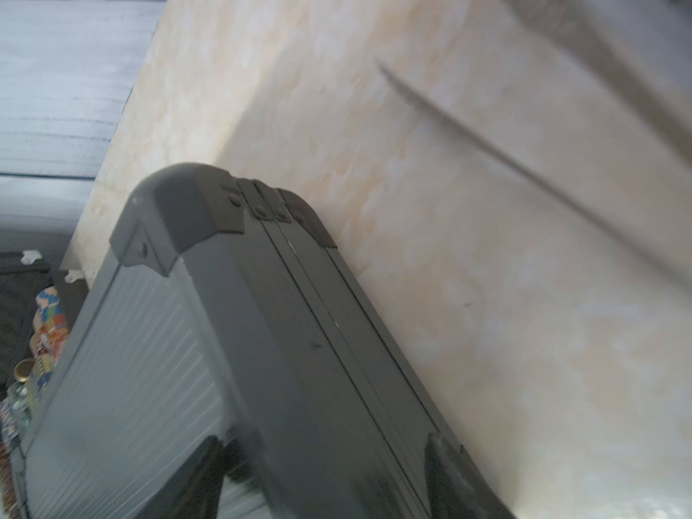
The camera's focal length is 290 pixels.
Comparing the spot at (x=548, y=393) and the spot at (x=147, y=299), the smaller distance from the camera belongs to the spot at (x=147, y=299).
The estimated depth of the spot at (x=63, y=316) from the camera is 34.1 cm.
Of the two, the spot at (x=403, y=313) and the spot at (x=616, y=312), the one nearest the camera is the spot at (x=616, y=312).
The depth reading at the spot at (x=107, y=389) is 13.2 cm.
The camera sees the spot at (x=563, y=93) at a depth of 12.4 cm.
